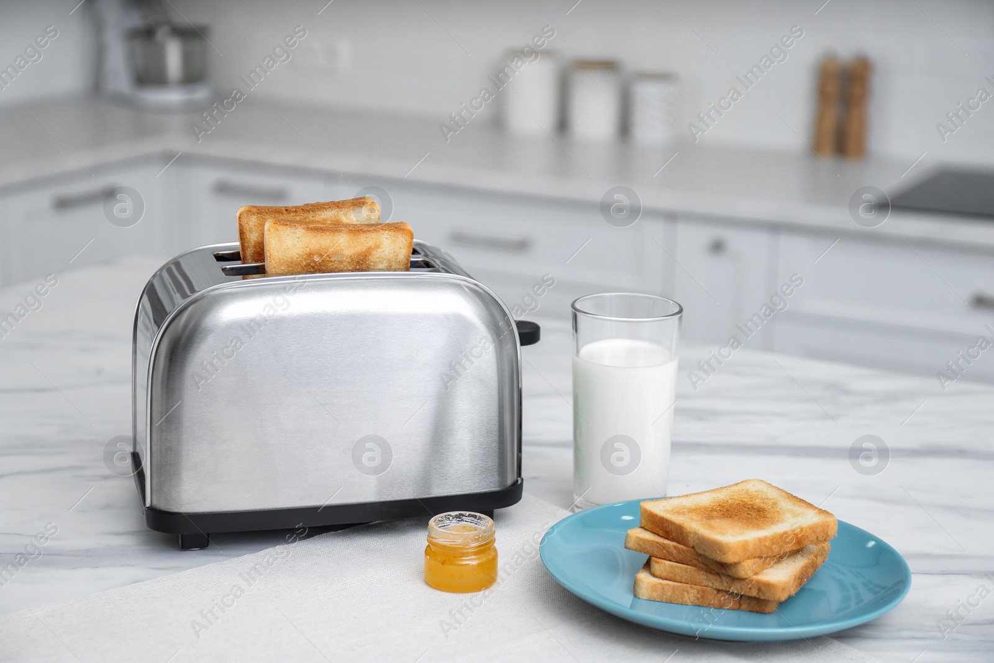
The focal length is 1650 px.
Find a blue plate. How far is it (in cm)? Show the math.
Pixel: (799, 616)
Endpoints: (543, 563), (901, 598)
Apparent span = sqrt((901 - 543)^2 + (598 - 563)^2) = 360 px
True span: about 23.1 cm
Depth = focal length * true span / apparent span = 1650 * 23.1 / 360 = 105.9 cm
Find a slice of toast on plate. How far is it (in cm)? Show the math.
Pixel: (738, 521)
Endpoints: (641, 519), (836, 523)
Apparent span = sqrt((836 - 641)^2 + (523 - 519)^2) = 195 px
True span: about 12.5 cm
Depth = focal length * true span / apparent span = 1650 * 12.5 / 195 = 105.8 cm
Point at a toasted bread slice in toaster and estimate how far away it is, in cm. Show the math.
Pixel: (335, 248)
Endpoints: (266, 248), (410, 245)
Apparent span = sqrt((410 - 266)^2 + (248 - 245)^2) = 144 px
True span: about 10.1 cm
Depth = focal length * true span / apparent span = 1650 * 10.1 / 144 = 115.7 cm
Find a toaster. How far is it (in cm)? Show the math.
Pixel: (322, 396)
Endpoints: (134, 402), (519, 389)
Apparent span = sqrt((519 - 134)^2 + (402 - 389)^2) = 385 px
True span: about 26.0 cm
Depth = focal length * true span / apparent span = 1650 * 26.0 / 385 = 111.4 cm
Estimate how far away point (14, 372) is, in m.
1.45
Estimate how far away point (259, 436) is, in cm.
110.7
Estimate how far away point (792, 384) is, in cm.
145.4
